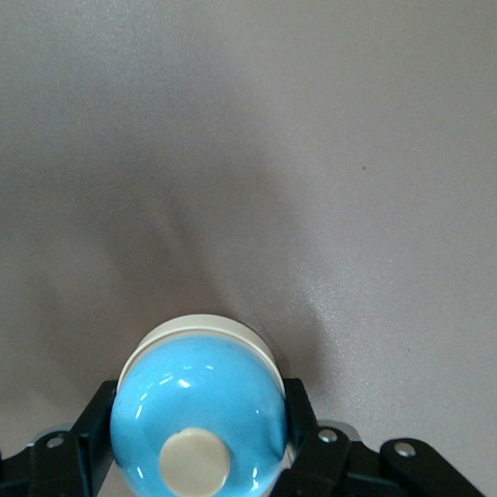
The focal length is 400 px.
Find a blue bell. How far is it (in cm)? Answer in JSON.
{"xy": [199, 428], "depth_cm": 11.3}
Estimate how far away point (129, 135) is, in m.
0.146
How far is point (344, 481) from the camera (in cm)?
9.9
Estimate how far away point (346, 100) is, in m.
0.148
